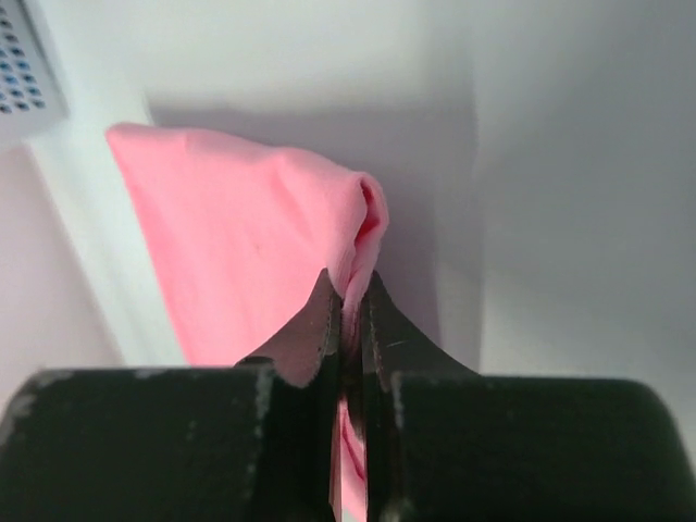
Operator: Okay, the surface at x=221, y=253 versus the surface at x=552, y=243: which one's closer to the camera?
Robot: the surface at x=552, y=243
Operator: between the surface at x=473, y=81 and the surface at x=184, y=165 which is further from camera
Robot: the surface at x=184, y=165
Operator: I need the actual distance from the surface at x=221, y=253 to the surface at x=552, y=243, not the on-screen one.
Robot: around 0.199 metres
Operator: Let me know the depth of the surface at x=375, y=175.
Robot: around 0.151 metres
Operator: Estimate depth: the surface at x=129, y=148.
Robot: around 0.273 metres
